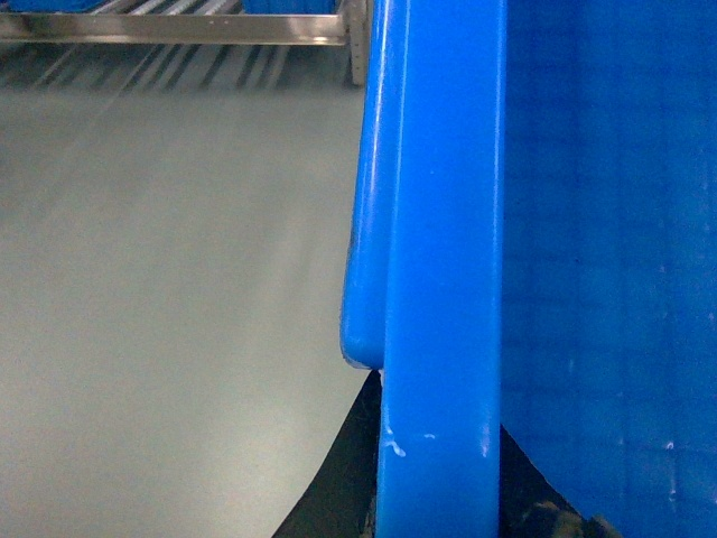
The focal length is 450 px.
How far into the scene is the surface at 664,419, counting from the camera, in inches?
The surface at 664,419 sits about 7.9 inches away.
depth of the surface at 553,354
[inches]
Maybe 8.2 inches.
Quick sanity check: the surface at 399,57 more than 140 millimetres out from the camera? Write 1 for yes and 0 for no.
0
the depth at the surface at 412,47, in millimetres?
Close to 70 millimetres.
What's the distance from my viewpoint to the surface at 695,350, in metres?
Around 0.207 metres.
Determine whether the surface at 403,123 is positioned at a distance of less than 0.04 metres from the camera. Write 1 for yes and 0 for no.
0
